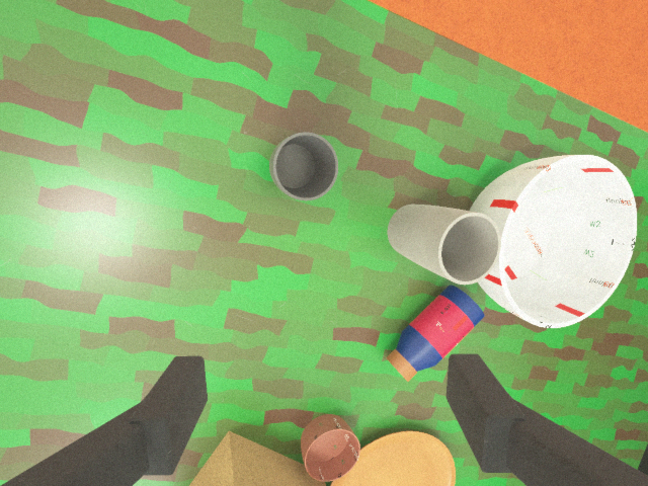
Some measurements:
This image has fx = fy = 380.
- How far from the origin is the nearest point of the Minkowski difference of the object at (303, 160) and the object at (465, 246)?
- 8.0 cm.
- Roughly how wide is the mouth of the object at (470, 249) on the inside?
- 5.1 cm.
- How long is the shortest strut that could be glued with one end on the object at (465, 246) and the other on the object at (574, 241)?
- 1.1 cm.
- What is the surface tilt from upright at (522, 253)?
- 90°.
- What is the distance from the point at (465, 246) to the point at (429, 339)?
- 9.4 cm.
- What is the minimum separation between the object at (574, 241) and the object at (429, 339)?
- 1.4 cm.
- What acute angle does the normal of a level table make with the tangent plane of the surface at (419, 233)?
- 1°.
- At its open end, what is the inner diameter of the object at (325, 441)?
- 5.4 cm.
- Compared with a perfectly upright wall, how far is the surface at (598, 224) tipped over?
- 10°.
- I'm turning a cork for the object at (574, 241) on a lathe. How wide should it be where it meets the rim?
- 14.8 cm.
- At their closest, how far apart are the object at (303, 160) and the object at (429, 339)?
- 16.6 cm.
